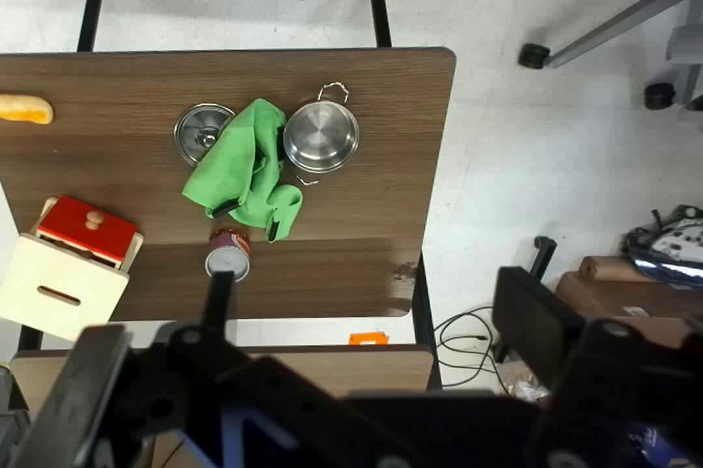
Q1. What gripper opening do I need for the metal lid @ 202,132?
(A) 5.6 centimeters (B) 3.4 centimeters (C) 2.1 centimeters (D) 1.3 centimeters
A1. (A) 5.6 centimeters

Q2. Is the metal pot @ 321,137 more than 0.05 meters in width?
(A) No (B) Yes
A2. (B) Yes

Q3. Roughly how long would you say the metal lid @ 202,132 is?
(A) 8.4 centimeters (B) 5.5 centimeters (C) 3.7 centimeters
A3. (A) 8.4 centimeters

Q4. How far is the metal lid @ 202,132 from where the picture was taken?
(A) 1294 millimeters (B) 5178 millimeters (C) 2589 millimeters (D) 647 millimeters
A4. (D) 647 millimeters

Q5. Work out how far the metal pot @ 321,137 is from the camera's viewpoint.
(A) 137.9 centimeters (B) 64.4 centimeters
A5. (B) 64.4 centimeters

